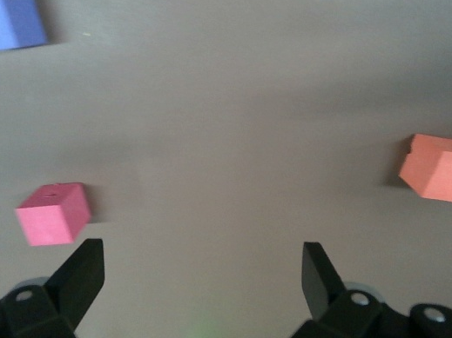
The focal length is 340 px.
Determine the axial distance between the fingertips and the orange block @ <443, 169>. Something like 22.2 centimetres.
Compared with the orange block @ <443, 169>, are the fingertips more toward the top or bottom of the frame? The fingertips are closer to the bottom edge than the orange block @ <443, 169>.
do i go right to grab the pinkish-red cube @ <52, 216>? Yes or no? No
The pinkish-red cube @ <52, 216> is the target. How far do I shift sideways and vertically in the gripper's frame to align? Move the gripper 21.0 centimetres left and 6.8 centimetres down.
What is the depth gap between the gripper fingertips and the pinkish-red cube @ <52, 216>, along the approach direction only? About 25.8 centimetres along the axis.
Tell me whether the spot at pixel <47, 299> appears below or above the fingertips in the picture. The spot at pixel <47, 299> appears below the fingertips in the picture.
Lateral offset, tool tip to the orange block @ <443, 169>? Probably 26.2 centimetres right.
